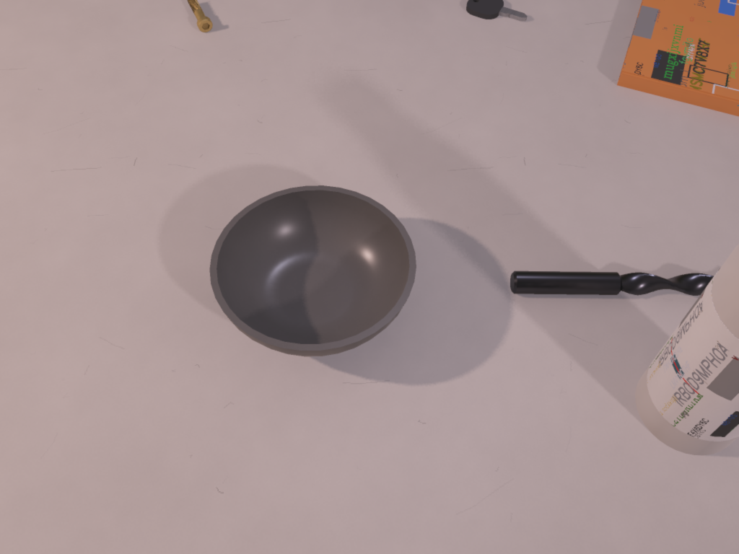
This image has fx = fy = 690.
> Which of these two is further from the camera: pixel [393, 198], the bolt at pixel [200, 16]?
Probably the bolt at pixel [200, 16].
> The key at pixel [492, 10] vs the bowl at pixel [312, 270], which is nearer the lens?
The bowl is closer to the camera.
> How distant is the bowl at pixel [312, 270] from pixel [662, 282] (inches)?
Around 6.4 inches, point to point.
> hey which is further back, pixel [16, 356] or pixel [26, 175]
Pixel [26, 175] sits farther back.
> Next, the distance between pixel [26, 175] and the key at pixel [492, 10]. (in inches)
About 12.0 inches, straight-line.
